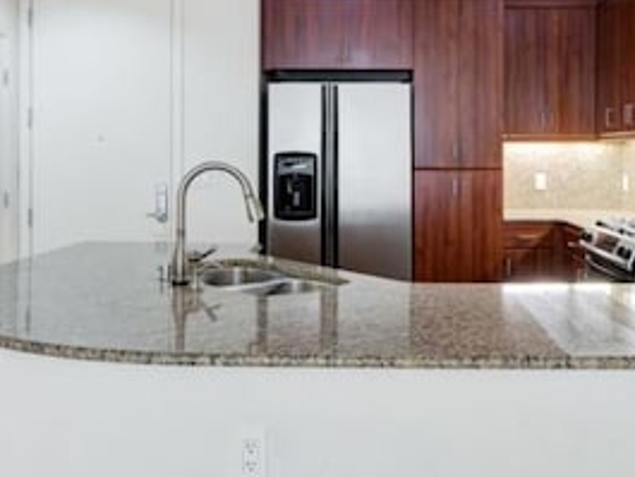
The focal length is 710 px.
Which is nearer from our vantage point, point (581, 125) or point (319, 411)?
point (319, 411)

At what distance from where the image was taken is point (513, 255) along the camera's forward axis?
14.1ft

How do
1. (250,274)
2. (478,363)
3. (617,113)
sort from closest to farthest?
(478,363)
(250,274)
(617,113)

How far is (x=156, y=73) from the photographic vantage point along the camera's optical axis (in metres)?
4.24

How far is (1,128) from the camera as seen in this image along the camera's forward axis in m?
4.22

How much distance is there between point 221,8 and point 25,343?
299cm

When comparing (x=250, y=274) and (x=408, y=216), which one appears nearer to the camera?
(x=250, y=274)

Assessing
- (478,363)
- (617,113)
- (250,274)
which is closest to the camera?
(478,363)

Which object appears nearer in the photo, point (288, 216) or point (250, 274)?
point (250, 274)

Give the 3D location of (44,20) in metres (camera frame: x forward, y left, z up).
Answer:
(4.30, 1.64, 1.33)

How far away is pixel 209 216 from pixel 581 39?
8.62 ft

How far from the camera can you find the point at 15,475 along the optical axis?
5.83 feet

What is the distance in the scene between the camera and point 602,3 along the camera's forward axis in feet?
14.0

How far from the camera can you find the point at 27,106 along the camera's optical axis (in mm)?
4370

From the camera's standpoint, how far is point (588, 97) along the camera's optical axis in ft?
14.5

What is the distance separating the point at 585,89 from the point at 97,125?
3.09 metres

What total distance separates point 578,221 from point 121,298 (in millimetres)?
2997

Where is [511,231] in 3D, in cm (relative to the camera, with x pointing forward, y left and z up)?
(429, -120, 5)

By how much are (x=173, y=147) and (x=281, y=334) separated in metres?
2.85

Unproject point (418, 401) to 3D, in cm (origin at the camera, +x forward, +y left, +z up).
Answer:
(155, -22, -34)

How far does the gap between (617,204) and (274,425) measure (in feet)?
12.7

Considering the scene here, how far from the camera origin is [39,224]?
447cm

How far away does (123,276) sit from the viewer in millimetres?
2330
